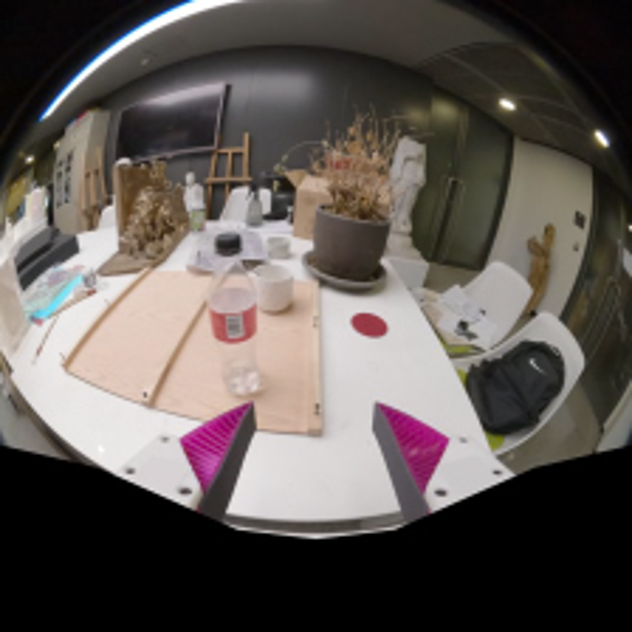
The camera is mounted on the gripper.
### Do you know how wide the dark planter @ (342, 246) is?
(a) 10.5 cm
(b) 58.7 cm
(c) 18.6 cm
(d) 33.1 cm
(c)

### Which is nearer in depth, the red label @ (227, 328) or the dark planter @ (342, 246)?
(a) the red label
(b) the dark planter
(a)

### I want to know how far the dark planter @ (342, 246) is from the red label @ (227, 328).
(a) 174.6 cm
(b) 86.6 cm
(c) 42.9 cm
(c)

